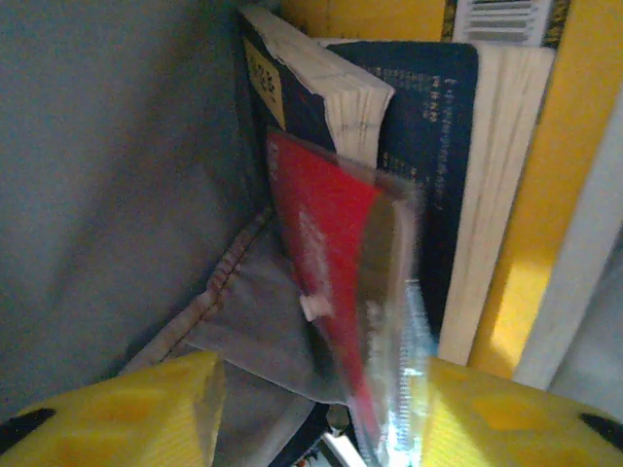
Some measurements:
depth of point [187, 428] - 69 millimeters
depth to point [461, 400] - 68 millimeters
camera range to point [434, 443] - 73 millimeters
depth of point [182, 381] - 74 millimeters
